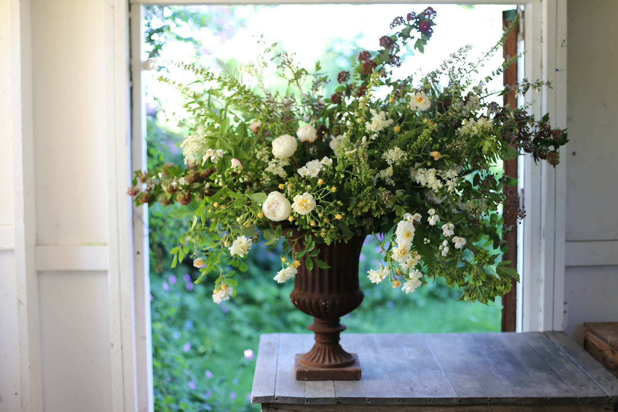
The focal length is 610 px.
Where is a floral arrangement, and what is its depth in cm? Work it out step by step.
Location: (355, 168)
Endpoints: (135, 177), (559, 158)
Apparent size = √((559 − 135)² + (177 − 158)²) = 424 px
Real size ≈ 103.7 cm
Depth = focal length × real size / apparent size = 610 × 103.7 / 424 = 149.2 cm
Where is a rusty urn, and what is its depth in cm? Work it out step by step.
Location: (328, 310)
Endpoints: (323, 379), (333, 242)
Apparent size = √((333 − 323)² + (379 − 242)²) = 137 px
Real size ≈ 36.0 cm
Depth = focal length × real size / apparent size = 610 × 36.0 / 137 = 160.3 cm
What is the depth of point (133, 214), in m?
1.83
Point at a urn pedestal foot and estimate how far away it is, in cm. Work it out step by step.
Location: (327, 371)
Endpoints: (296, 370), (360, 371)
Apparent size = √((360 − 296)² + (371 − 370)²) = 64 px
Real size ≈ 16.7 cm
Depth = focal length × real size / apparent size = 610 × 16.7 / 64 = 159.2 cm
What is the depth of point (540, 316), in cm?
187.8
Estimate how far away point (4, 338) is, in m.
1.80
